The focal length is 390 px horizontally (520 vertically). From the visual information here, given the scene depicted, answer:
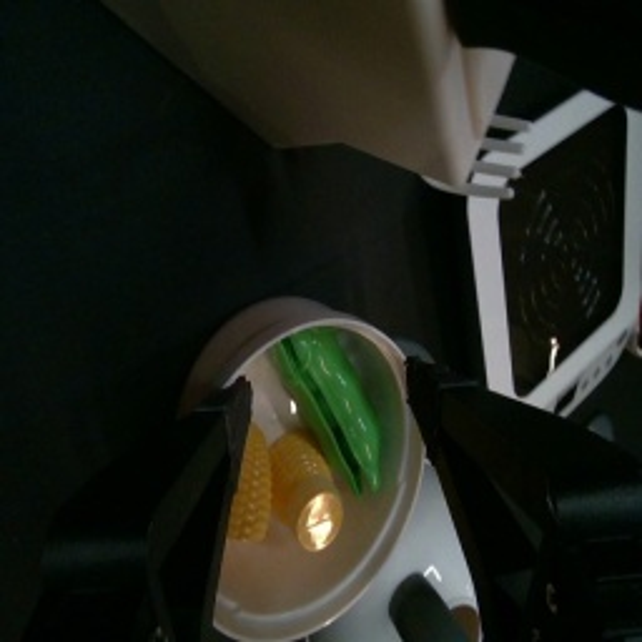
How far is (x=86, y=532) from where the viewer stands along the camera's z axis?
69 mm

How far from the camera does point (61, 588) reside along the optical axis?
68 millimetres

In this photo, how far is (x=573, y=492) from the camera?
0.072 meters

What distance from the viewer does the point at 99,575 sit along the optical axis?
68mm

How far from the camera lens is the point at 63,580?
68 millimetres

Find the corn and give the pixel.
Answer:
(269,490)

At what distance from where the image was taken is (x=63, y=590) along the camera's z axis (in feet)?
0.223

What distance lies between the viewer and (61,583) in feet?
0.223

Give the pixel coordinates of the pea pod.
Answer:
(337,412)

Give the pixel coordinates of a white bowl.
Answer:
(252, 352)
